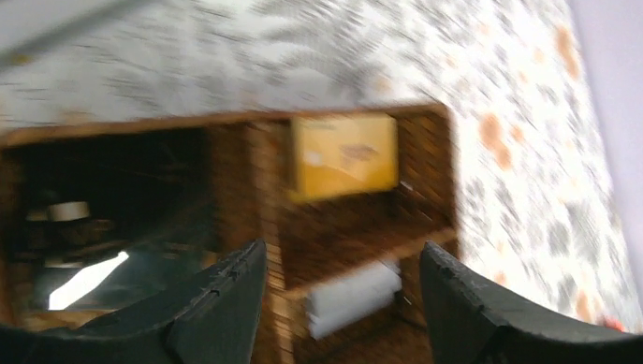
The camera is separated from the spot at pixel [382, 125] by 30.7 cm.
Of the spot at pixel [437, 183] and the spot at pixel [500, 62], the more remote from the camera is the spot at pixel [500, 62].
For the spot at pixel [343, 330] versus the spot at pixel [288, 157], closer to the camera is the spot at pixel [288, 157].
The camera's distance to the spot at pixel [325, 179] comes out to 28.2 cm.
